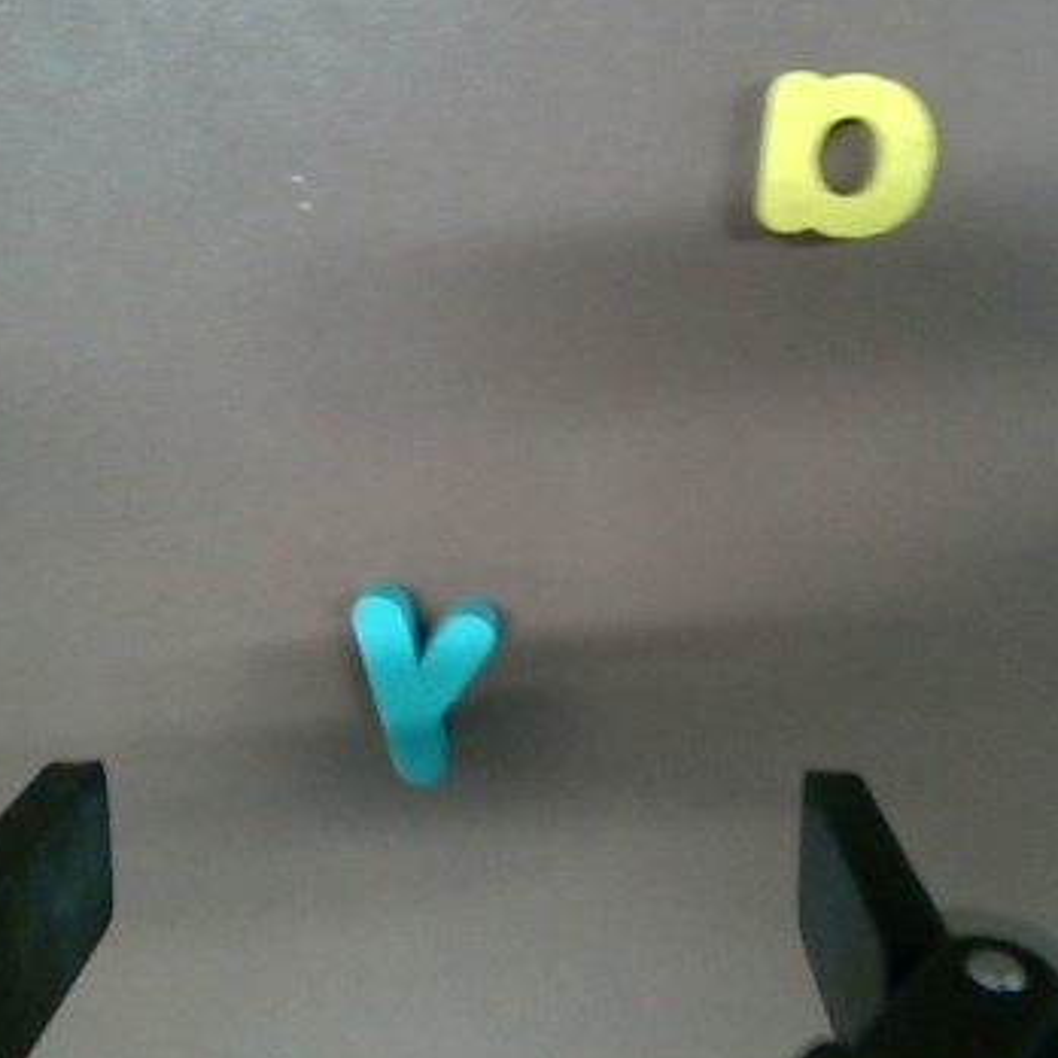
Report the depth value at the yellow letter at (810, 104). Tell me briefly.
From where the picture was taken, the yellow letter at (810, 104) is about 6.9 in away.
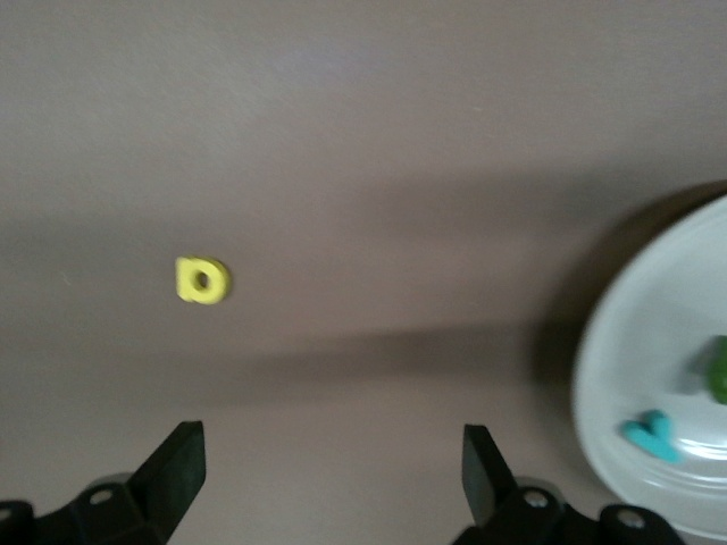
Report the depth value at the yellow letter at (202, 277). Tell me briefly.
From where the picture was taken, the yellow letter at (202, 277) is about 9.5 in away.
